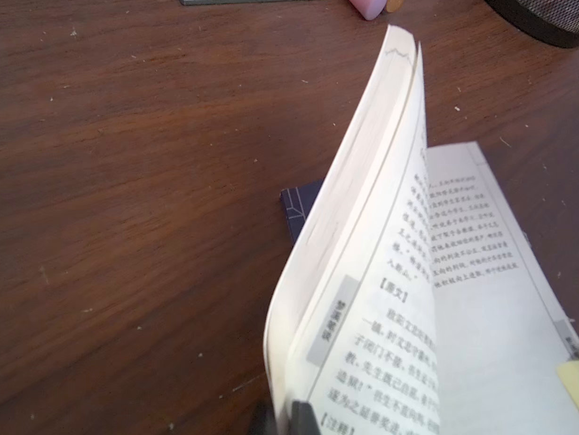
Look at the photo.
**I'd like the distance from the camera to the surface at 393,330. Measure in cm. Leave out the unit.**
11.7

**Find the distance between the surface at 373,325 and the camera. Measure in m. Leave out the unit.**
0.114

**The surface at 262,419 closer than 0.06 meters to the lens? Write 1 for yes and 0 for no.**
0

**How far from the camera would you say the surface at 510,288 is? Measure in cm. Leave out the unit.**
21.0

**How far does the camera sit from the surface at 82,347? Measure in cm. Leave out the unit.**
13.8

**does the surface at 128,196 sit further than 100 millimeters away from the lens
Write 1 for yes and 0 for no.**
1

